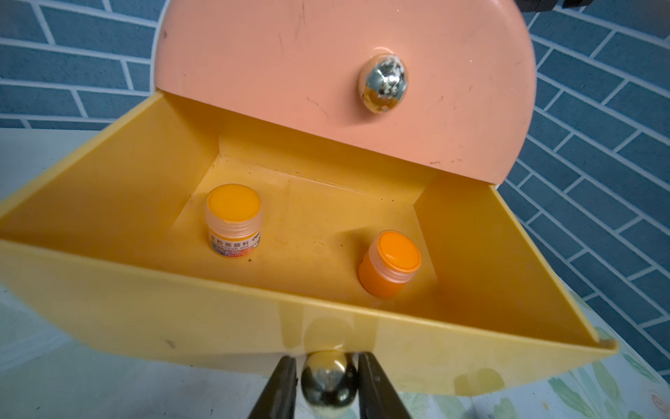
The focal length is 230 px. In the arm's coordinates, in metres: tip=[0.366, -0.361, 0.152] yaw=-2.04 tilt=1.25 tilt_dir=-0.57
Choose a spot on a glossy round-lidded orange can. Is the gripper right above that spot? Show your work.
Glossy round-lidded orange can: at (392, 261)
Going straight down, the gripper lands at: (327, 357)
Gap right in the image ~ 0.042 m
Gap up in the image ~ 0.055 m
Image right, in the arm's axes = (cos(yaw), sin(yaw)) = (cos(-2.04), sin(-2.04)) = (-0.452, -0.892)
Image up, in the arm's axes = (-sin(yaw), cos(yaw)) = (0.892, -0.452)
Move = gap right * image right + gap up * image up = 0.042 * (-0.452, -0.892) + 0.055 * (0.892, -0.452) = (0.030, -0.062) m
Goal = tip + move = (0.366, -0.361) + (0.030, -0.062) = (0.396, -0.423) m
Length of the move = sqrt(0.030**2 + (-0.062)**2) = 0.069 m
Lined up (within 0.02 m)? 0.069 >= 0.02, so no
